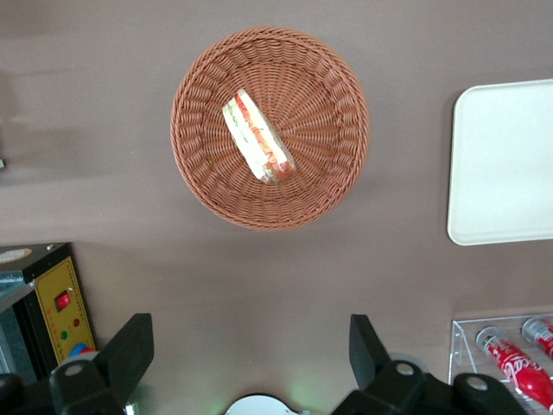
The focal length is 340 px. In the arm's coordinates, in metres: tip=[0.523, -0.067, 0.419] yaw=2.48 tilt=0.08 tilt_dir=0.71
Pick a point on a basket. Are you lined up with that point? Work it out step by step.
Basket: pixel (306, 90)
Where the gripper would land: (274, 183)
Offset right in the image ≈ 0.051 m
Offset up in the image ≈ 0.145 m
Image right, in the arm's axes = (cos(yaw), sin(yaw)) = (cos(2.48), sin(2.48)) = (-0.789, 0.614)
Image up, in the arm's axes = (-sin(yaw), cos(yaw)) = (-0.614, -0.789)
Move = offset right × image right + offset up × image up = 0.051 × (-0.789, 0.614) + 0.145 × (-0.614, -0.789) = (-0.129, -0.083) m
New position = tip + move = (0.523, -0.067) + (-0.129, -0.083) = (0.394, -0.150) m
Length of the move = √((-0.129)² + (-0.083)²) = 0.153 m
Lined up (within 0.02 m)? 0.153 ≥ 0.02, so no
